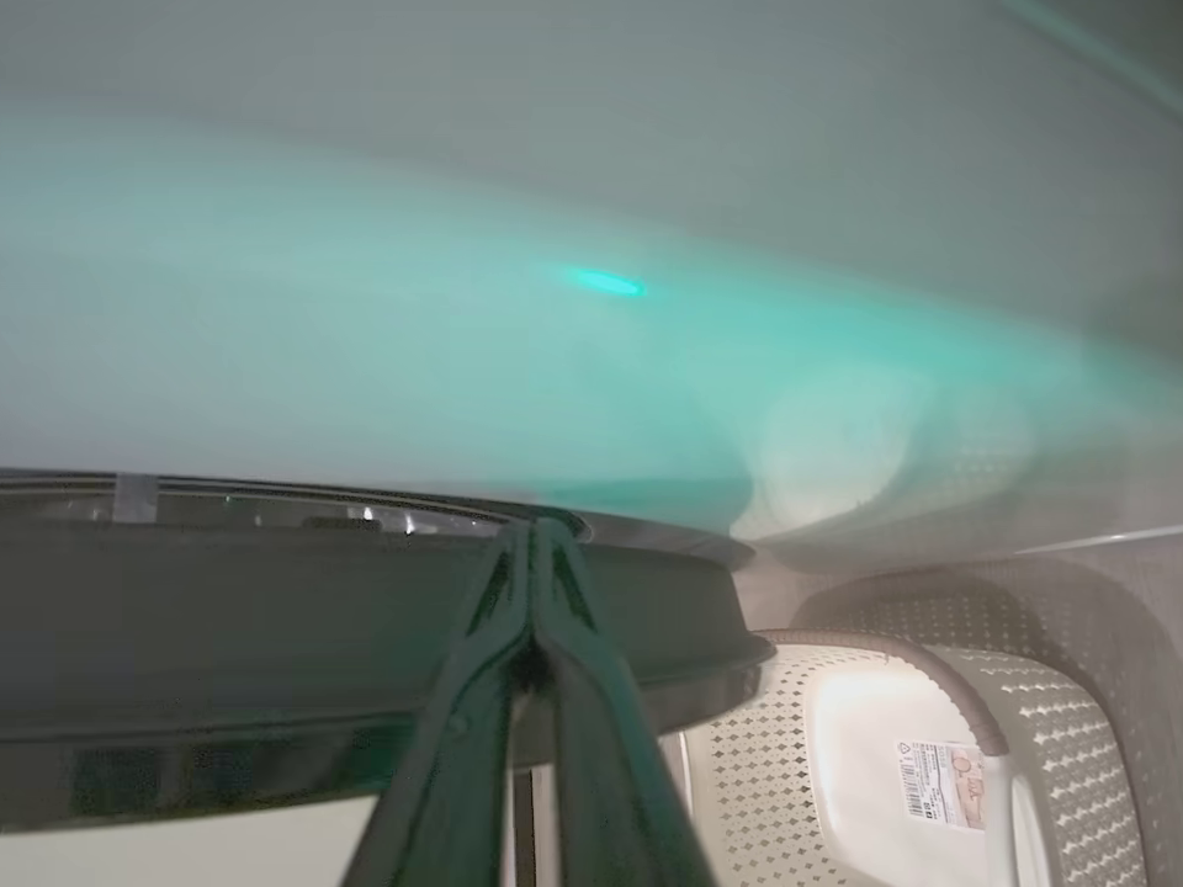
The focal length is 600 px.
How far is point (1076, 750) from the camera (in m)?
0.308
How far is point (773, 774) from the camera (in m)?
0.559
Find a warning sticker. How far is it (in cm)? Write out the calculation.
Pixel: (942, 768)
Opposite edges: (940, 743), (940, 823)
Apparent size = 823 − 743 = 80 px
True size ≈ 6.1 cm
Distance from the camera = focal length × true size / apparent size = 600 × 6.1 / 80 = 45.8 cm
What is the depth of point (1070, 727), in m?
0.312
